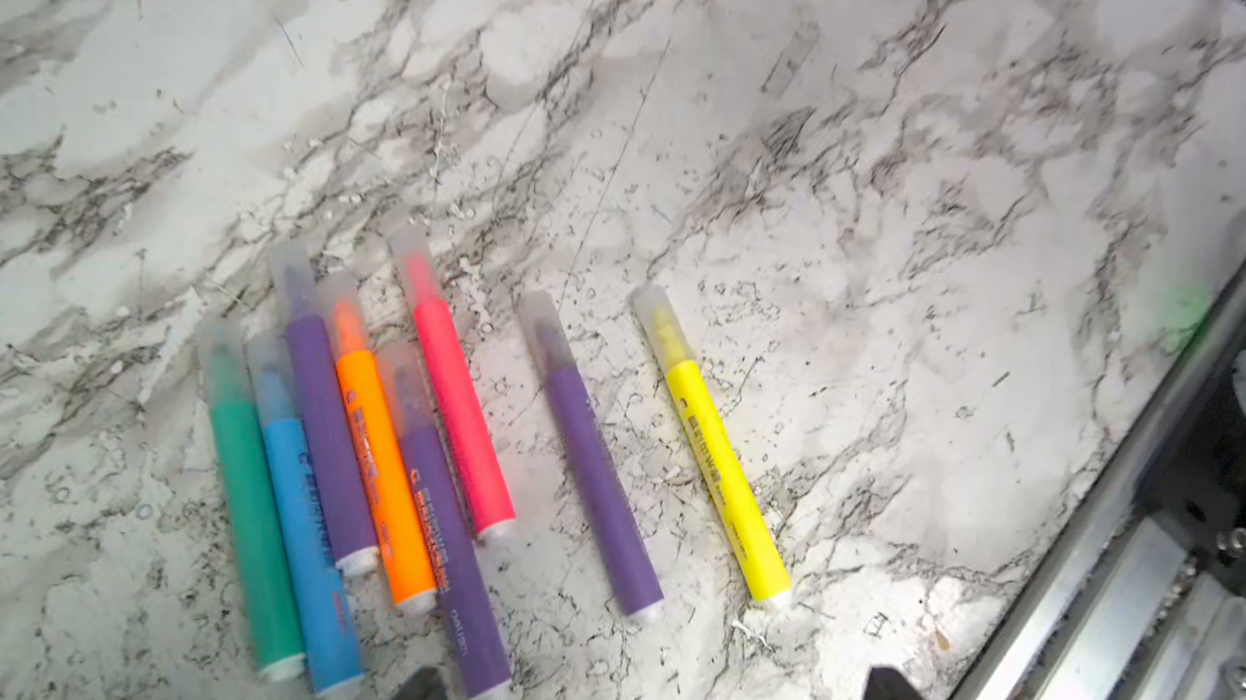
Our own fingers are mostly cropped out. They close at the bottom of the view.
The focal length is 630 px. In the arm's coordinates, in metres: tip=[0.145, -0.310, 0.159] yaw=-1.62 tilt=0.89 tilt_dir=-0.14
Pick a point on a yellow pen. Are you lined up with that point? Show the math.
Yellow pen: at (717, 458)
Where the gripper would land if lowered straight down: (604, 659)
Offset right in the picture: about 0.044 m
Offset up in the picture: about 0.069 m
Picture right, in the arm's axes = (cos(yaw), sin(yaw)) = (cos(-1.62), sin(-1.62)) = (-0.049, -0.999)
Picture up, in the arm's axes = (-sin(yaw), cos(yaw)) = (0.999, -0.049)
Move = offset right * picture right + offset up * picture up = 0.044 * (-0.049, -0.999) + 0.069 * (0.999, -0.049) = (0.067, -0.047) m
Goal = tip + move = (0.145, -0.310) + (0.067, -0.047) = (0.212, -0.357) m
Length of the move = sqrt(0.067^2 + (-0.047)^2) = 0.082 m
Lined up (within 0.02 m)? 0.082 >= 0.02, so no
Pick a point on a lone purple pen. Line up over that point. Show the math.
Lone purple pen: at (594, 479)
Where the gripper would land if lowered straight down: (604, 659)
Offset right in the picture: about -0.006 m
Offset up in the picture: about 0.061 m
Picture right, in the arm's axes = (cos(yaw), sin(yaw)) = (cos(-1.62), sin(-1.62)) = (-0.049, -0.999)
Picture up, in the arm's axes = (-sin(yaw), cos(yaw)) = (0.999, -0.049)
Move = offset right * picture right + offset up * picture up = -0.006 * (-0.049, -0.999) + 0.061 * (0.999, -0.049) = (0.061, 0.003) m
Goal = tip + move = (0.145, -0.310) + (0.061, 0.003) = (0.206, -0.307) m
Length of the move = sqrt(0.061^2 + 0.003^2) = 0.061 m
Lined up to begin with (within 0.02 m)? 0.061 >= 0.02, so no
